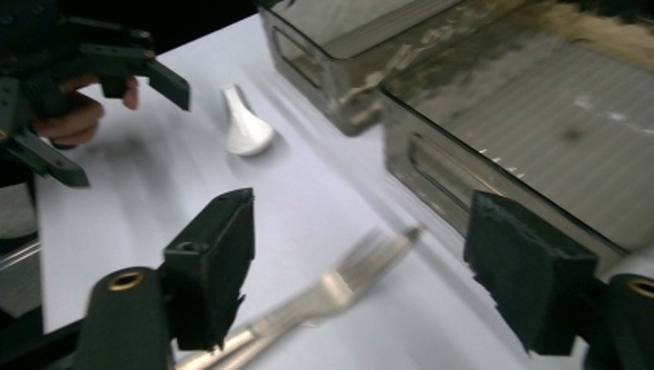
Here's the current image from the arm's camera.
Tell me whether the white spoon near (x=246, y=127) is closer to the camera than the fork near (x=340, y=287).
no
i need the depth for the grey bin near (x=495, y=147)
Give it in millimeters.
261 mm
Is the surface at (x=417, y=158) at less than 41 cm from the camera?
yes
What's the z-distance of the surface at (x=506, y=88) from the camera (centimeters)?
30.0 cm
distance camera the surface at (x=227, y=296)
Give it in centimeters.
7.8 cm
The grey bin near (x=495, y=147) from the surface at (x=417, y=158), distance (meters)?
0.089 m
